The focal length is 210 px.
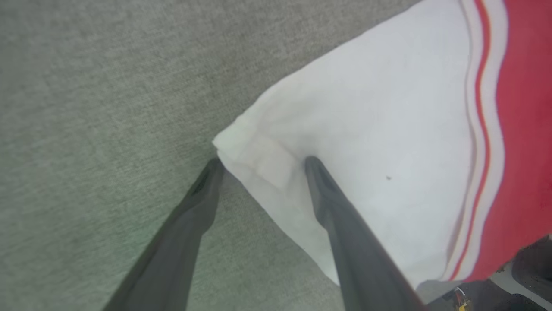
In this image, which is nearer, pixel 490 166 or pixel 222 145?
pixel 222 145

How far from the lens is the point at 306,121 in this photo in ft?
0.310

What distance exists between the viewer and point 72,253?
88 millimetres

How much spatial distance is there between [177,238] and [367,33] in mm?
107

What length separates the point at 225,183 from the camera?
0.305ft

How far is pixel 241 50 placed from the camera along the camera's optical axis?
83mm

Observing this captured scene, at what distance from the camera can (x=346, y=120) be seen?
9.7cm

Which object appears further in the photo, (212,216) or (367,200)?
(367,200)

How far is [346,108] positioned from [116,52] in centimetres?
9.5

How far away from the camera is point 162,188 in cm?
8.8

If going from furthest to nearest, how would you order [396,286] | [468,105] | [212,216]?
[468,105] → [212,216] → [396,286]

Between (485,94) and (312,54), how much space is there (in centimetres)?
9.7

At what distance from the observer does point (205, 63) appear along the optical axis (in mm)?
82

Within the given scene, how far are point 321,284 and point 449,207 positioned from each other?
0.089 m

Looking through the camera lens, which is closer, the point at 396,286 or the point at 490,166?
the point at 396,286

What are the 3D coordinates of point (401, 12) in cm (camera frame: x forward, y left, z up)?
(9.1, -5.6, 6.0)

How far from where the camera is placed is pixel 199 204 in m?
0.073

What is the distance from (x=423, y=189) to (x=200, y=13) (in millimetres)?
140

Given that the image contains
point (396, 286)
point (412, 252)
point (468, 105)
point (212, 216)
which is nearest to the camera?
point (396, 286)

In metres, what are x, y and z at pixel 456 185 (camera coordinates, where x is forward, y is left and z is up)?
(0.118, -0.104, -0.021)

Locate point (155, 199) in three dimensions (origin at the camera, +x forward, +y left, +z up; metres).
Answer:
(0.089, 0.051, -0.022)

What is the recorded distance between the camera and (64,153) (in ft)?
0.260

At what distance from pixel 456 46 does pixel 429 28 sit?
0.73 inches
